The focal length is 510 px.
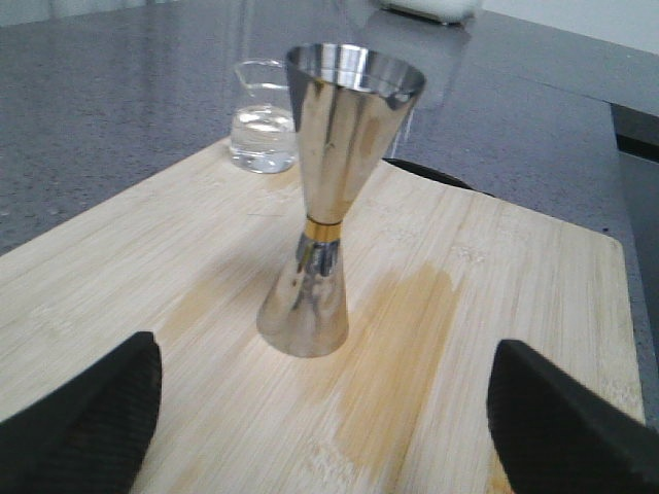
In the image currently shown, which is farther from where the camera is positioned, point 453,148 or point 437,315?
point 453,148

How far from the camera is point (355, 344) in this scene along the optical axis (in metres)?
0.220

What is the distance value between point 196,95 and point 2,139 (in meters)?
0.170

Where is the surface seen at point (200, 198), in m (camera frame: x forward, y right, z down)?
(0.295, -0.075, -0.016)

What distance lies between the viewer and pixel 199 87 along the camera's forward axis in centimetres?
48.6

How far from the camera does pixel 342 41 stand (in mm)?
735

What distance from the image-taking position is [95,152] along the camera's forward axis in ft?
1.151

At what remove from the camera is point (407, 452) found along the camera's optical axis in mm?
181

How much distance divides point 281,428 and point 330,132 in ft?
0.343

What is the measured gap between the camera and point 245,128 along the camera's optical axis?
31.3 cm

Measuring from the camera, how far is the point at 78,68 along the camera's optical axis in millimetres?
471

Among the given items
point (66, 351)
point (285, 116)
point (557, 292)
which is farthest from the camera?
point (285, 116)

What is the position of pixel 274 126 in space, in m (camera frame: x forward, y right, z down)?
(0.312, -0.034, -0.062)

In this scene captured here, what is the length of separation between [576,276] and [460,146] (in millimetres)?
214

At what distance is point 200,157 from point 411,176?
0.148 m

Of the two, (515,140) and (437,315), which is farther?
(515,140)

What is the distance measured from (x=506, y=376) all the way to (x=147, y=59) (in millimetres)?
518

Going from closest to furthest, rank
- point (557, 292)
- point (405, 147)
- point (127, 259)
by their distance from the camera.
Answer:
point (127, 259)
point (557, 292)
point (405, 147)

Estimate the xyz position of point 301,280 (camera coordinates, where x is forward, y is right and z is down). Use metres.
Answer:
(0.203, -0.012, 0.022)

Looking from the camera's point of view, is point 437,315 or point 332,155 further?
point 437,315

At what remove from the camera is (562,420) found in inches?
3.26

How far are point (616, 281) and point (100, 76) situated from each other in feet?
1.453

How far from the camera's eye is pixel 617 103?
2.357 feet
